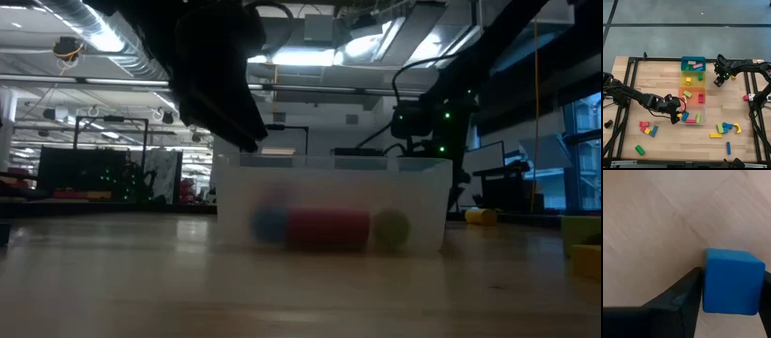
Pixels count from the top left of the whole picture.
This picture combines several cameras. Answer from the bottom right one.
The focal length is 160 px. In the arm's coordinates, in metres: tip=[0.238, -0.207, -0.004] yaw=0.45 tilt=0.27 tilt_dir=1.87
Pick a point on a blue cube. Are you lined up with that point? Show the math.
Blue cube: at (731, 281)
Where the gripper would land: (724, 276)
Offset right in the picture ≈ 0.000 m
Offset up in the picture ≈ 0.004 m
Picture right, in the arm's axes = (cos(yaw), sin(yaw)) = (cos(0.45), sin(0.45)) = (0.900, 0.435)
Picture up, in the arm's axes = (-sin(yaw), cos(yaw)) = (-0.435, 0.900)
Move = offset right * picture right + offset up * picture up = 0.000 * (0.900, 0.435) + 0.004 * (-0.435, 0.900) = (-0.002, 0.004) m
Target = tip + move = (0.238, -0.207) + (-0.002, 0.004) = (0.236, -0.203) m
Distance to move = sqrt((-0.002)^2 + 0.004^2) = 0.004 m
Lined up (within 0.02 m)? 0.004 < 0.02, so yes
